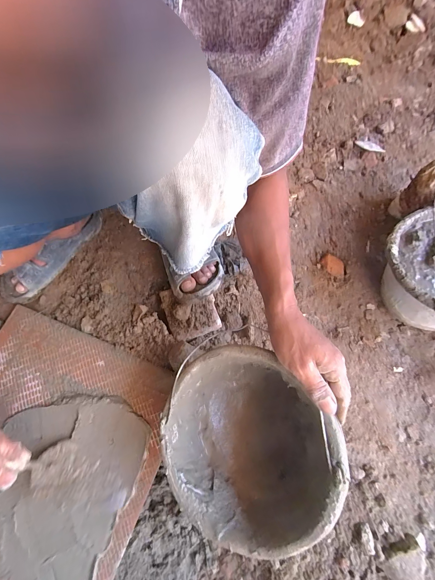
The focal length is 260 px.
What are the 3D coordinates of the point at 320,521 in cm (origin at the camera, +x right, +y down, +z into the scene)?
(11.3, 25.4, 27.9)

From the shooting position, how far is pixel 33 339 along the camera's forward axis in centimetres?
49.6

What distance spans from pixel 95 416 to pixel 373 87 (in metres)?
1.141

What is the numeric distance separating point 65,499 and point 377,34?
151.3cm

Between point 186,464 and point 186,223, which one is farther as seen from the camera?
point 186,464

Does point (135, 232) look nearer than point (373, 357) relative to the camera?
No

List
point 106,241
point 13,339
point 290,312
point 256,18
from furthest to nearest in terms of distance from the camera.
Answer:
point 106,241 → point 13,339 → point 290,312 → point 256,18

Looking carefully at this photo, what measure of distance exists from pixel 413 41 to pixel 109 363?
4.368ft

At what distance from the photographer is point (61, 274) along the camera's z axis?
566 millimetres

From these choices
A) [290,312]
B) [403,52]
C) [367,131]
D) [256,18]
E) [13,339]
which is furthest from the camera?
[403,52]

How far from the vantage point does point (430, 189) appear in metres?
0.520

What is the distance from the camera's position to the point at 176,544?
0.406m

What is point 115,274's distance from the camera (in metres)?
0.563

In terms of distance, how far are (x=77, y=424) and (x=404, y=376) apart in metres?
0.623

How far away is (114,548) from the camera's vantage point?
0.391 meters

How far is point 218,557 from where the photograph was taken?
413 millimetres

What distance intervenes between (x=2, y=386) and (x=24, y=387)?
0.041 metres

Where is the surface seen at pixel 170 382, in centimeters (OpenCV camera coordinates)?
(-8.9, 17.5, 47.8)

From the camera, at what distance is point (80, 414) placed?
442 millimetres

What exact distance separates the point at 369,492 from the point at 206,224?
548mm

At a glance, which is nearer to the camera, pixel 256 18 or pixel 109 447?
pixel 256 18

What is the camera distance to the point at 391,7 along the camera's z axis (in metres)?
0.949

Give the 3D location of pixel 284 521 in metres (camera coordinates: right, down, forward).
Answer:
(0.085, 0.298, 0.326)
